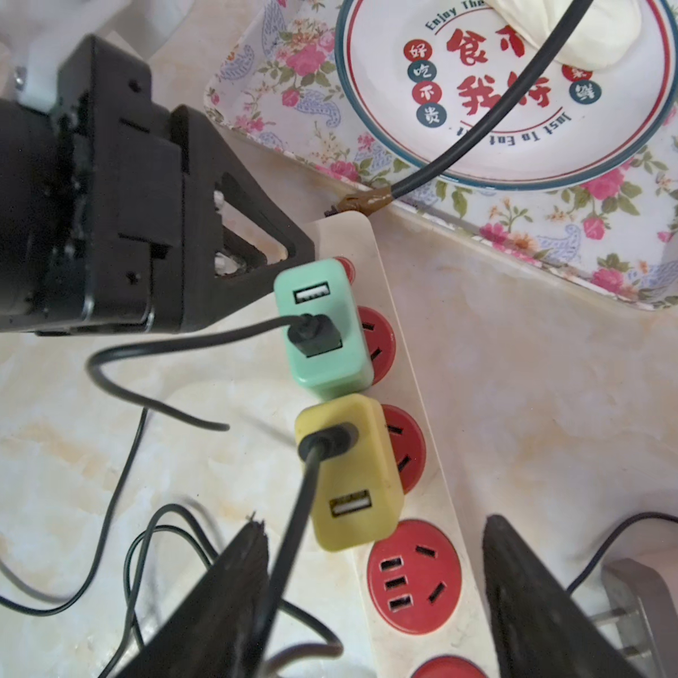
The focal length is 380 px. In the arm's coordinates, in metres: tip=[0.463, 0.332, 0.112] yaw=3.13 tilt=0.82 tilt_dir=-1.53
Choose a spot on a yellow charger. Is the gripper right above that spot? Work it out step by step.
Yellow charger: at (351, 469)
Going straight down, the gripper lands at: (380, 533)
Gap right in the image: about -0.008 m
Gap up in the image: about 0.017 m
Image right, in the arm's axes = (cos(yaw), sin(yaw)) = (cos(3.13), sin(3.13)) = (-1.000, 0.012)
Image up, in the arm's axes = (-sin(yaw), cos(yaw)) = (-0.012, -1.000)
Move = gap right * image right + gap up * image up = -0.008 * (-1.000, 0.012) + 0.017 * (-0.012, -1.000) = (0.008, -0.017) m
New position = tip + move = (0.463, 0.332) + (0.008, -0.017) = (0.471, 0.315) m
Length of the move = sqrt(0.008^2 + (-0.017)^2) = 0.019 m
Lined up (within 0.02 m)? 0.019 < 0.02, so yes
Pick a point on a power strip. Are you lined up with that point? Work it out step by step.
Power strip: at (348, 233)
Going straight down, the gripper lands at: (380, 533)
Gap right in the image: about -0.018 m
Gap up in the image: about 0.125 m
Image right, in the arm's axes = (cos(yaw), sin(yaw)) = (cos(3.13), sin(3.13)) = (-1.000, 0.012)
Image up, in the arm's axes = (-sin(yaw), cos(yaw)) = (-0.012, -1.000)
Move = gap right * image right + gap up * image up = -0.018 * (-1.000, 0.012) + 0.125 * (-0.012, -1.000) = (0.016, -0.125) m
New position = tip + move = (0.463, 0.332) + (0.016, -0.125) = (0.479, 0.207) m
Length of the move = sqrt(0.016^2 + (-0.125)^2) = 0.126 m
Lined up (within 0.02 m)? 0.126 >= 0.02, so no
